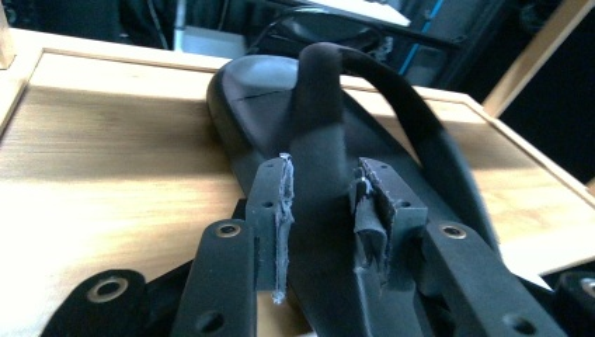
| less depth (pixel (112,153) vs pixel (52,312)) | pixel (52,312) |
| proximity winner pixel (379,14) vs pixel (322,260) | pixel (322,260) |
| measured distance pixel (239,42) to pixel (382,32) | 67.4 cm |
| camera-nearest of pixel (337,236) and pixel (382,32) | pixel (337,236) |
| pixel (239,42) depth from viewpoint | 144.6 cm |
